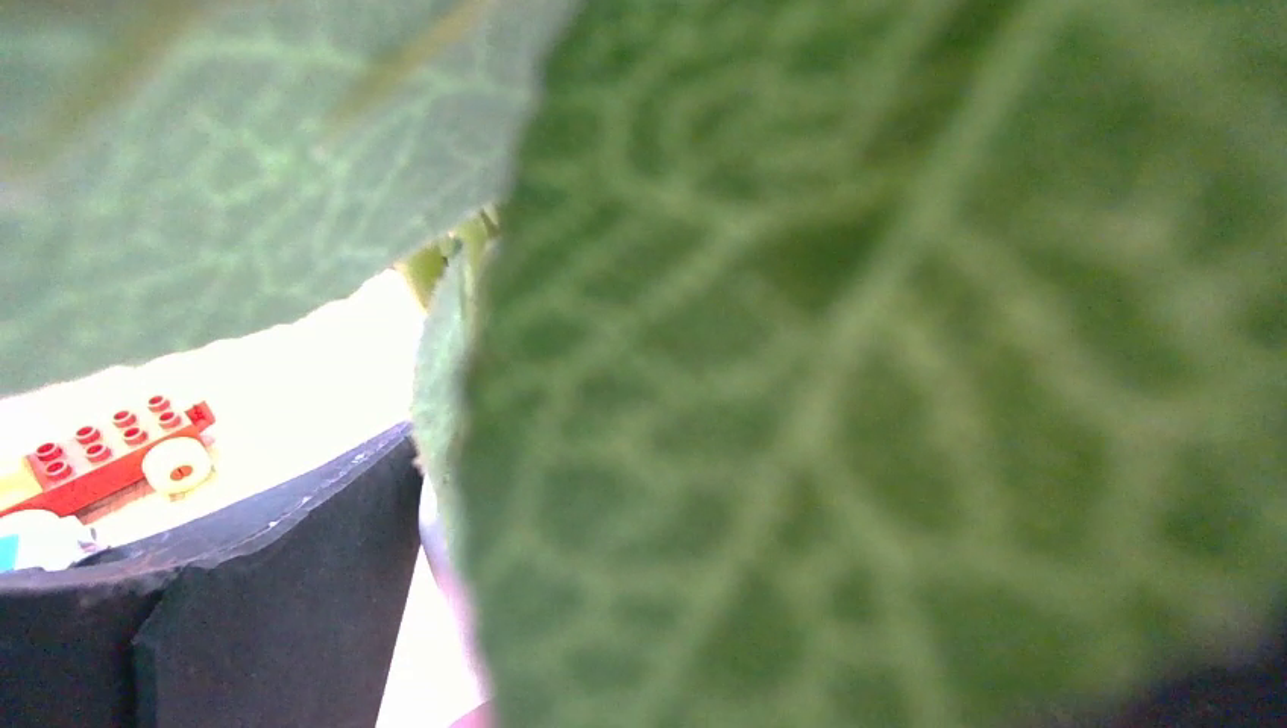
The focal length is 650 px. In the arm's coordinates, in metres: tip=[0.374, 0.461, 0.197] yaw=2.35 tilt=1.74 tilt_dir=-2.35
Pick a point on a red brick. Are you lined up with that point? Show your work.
Red brick: at (106, 455)
Where the gripper would land, going straight down: below the image
Gap right in the image ≈ -0.243 m
Gap up in the image ≈ 0.105 m
Image right, in the arm's axes = (cos(yaw), sin(yaw)) = (cos(2.35), sin(2.35)) = (-0.703, 0.711)
Image up, in the arm's axes = (-sin(yaw), cos(yaw)) = (-0.711, -0.703)
Move = gap right · image right + gap up · image up = -0.243 · (-0.703, 0.711) + 0.105 · (-0.711, -0.703) = (0.096, -0.247) m
New position = tip + move = (0.374, 0.461) + (0.096, -0.247) = (0.470, 0.214) m
Distance to move = √(0.096² + (-0.247)²) = 0.265 m
Lined up (within 0.02 m)? 0.265 ≥ 0.02, so no
